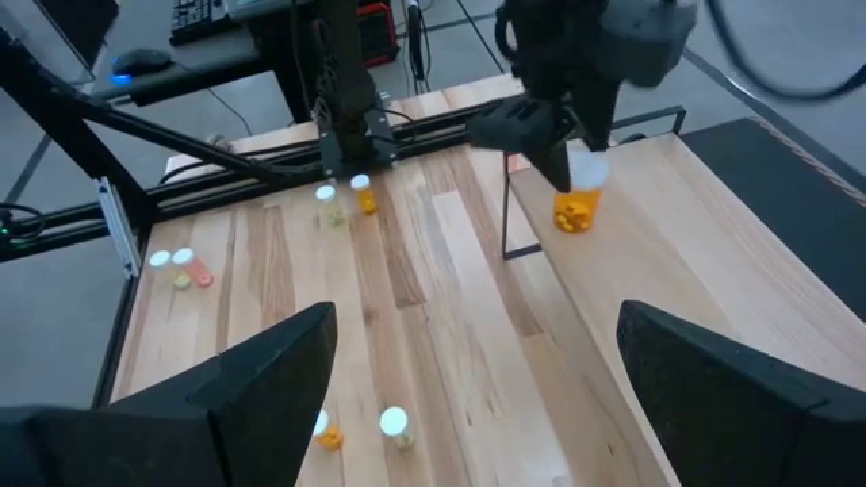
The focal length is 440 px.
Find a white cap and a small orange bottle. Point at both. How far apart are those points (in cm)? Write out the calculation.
White cap: at (395, 418), depth: about 41.2 cm
Small orange bottle: at (575, 204), depth: about 39.6 cm
Difference in the image plane: about 25.9 cm
Depth difference = 41.2 - 39.6 = 1.6 cm
Straight-line distance = sqrt(difference in the image plane^2 + depth difference^2) = sqrt(25.9^2 + 1.6^2) = 25.9 cm
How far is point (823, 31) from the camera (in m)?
2.389
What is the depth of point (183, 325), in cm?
58.5
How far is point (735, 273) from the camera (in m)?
0.369
